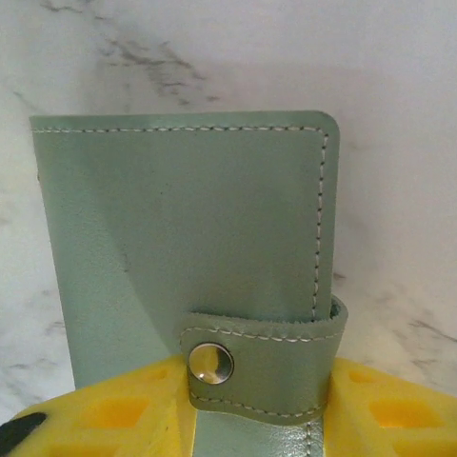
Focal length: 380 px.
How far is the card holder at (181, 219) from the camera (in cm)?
8.3
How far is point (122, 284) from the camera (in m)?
0.090
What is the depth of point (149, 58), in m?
0.097
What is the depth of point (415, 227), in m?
0.084
